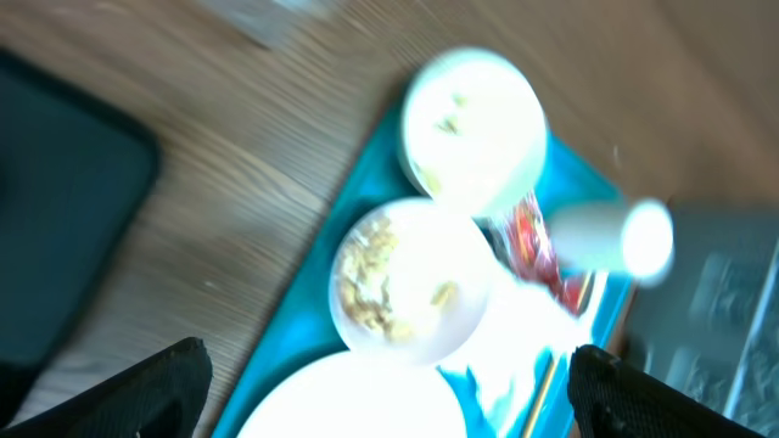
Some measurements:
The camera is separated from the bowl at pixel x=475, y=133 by 0.327 m.
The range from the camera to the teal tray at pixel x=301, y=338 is 0.289 m.
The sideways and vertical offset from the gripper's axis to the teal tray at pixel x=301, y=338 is 0.065 m left and 0.133 m down.
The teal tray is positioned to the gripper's left.
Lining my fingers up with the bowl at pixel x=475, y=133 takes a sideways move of 0.070 m right.
